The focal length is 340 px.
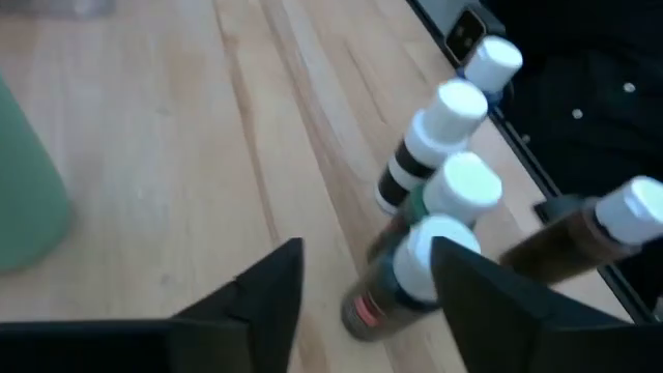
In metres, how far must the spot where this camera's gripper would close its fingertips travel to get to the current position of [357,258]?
0.12

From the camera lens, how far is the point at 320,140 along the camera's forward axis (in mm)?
270

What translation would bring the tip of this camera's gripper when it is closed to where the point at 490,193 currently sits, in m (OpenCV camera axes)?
(0.055, -0.018, 0.029)

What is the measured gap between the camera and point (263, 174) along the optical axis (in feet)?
0.80

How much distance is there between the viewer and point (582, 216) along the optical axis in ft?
0.58

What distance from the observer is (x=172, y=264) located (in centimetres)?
19.6

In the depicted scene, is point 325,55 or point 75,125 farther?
point 325,55

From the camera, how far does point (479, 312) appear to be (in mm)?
77

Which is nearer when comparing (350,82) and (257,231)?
(257,231)

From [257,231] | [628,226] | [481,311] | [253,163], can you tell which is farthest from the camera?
[253,163]

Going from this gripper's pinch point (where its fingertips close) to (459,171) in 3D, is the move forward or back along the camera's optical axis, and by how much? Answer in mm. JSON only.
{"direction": "forward", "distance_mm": 32}

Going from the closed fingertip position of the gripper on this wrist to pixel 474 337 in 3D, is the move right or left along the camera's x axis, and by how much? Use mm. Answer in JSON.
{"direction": "right", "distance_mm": 23}

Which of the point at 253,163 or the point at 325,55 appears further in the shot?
the point at 325,55

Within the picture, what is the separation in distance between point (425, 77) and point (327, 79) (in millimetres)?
106

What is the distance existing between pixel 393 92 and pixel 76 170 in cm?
25.9

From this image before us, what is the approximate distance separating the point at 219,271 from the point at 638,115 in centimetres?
54.5

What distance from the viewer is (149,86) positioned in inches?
10.29

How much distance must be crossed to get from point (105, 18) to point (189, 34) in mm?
71

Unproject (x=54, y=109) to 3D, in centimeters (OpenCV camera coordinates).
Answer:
(-19.6, -5.7, 23.3)

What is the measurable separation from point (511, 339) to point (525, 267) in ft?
0.59

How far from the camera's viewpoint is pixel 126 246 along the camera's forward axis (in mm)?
196

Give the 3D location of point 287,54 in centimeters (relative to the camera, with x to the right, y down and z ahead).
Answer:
(-4.4, -12.9, 31.7)

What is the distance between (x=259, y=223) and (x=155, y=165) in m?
0.08

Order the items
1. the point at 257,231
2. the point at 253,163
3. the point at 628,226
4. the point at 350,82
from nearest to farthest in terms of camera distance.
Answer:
the point at 628,226, the point at 257,231, the point at 253,163, the point at 350,82

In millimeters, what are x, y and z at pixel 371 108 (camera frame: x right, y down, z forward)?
(33, -74, 303)

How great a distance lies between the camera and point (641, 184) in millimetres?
161

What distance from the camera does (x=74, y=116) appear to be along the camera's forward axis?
0.23 m
